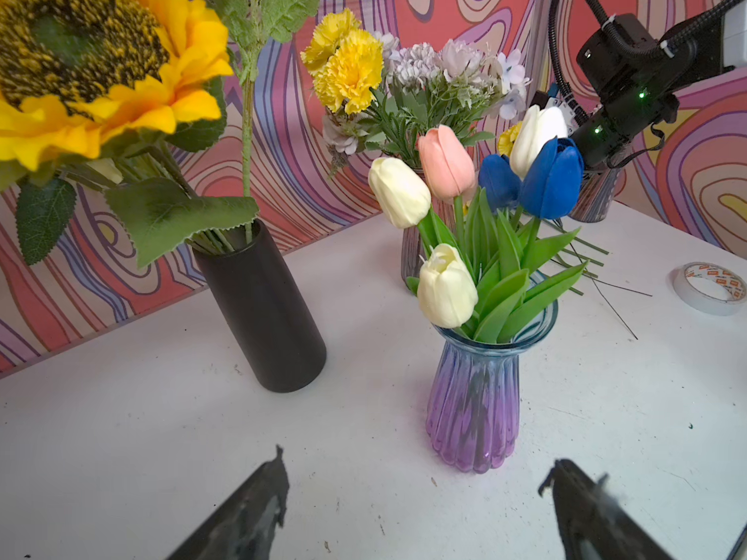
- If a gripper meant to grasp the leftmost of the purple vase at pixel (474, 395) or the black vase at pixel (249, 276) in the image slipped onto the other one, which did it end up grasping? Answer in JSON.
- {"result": "the purple vase"}
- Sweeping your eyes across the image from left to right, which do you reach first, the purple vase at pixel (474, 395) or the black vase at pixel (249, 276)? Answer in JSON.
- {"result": "the black vase"}
